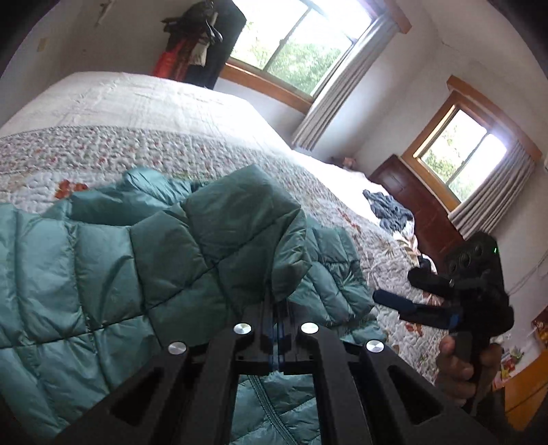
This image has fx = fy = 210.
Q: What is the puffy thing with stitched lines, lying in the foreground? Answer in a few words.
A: A quilted jacket or cover
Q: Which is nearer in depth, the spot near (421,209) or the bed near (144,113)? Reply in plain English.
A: I'd say the bed.
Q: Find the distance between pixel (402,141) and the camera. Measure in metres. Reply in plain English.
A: It's 2.26 metres away.
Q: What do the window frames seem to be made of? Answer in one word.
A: Wood
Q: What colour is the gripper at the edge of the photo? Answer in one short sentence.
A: The gripper is black.
